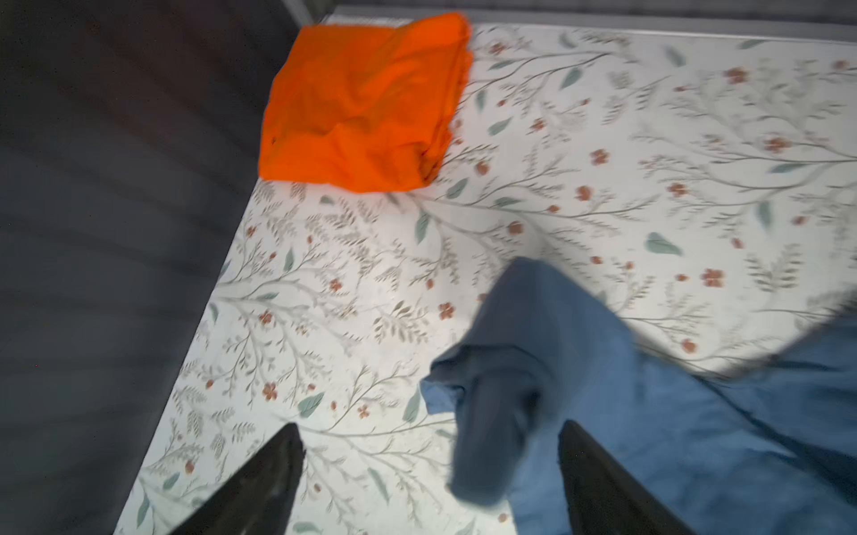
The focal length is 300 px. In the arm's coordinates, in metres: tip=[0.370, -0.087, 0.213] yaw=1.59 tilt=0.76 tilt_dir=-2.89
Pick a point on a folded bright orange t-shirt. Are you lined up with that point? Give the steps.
Folded bright orange t-shirt: pixel (362, 106)
Spot straight below the gripper: (470, 384)
Gap right in the image ≈ -0.111 m
Gap up in the image ≈ 0.287 m
Image right, in the arm's axes = (cos(yaw), sin(yaw)) = (cos(1.59), sin(1.59)) = (-0.019, 1.000)
Image up, in the arm's axes = (-sin(yaw), cos(yaw)) = (-1.000, -0.019)
Move = gap right × image right + gap up × image up = -0.111 × (-0.019, 1.000) + 0.287 × (-1.000, -0.019) = (-0.285, -0.116) m
Target = tip + move = (0.370, -0.087) + (-0.285, -0.116) = (0.085, -0.203) m
Distance to move = √((-0.285)² + (-0.116)²) = 0.308 m
Lined up (within 0.02 m)? 0.308 ≥ 0.02, so no
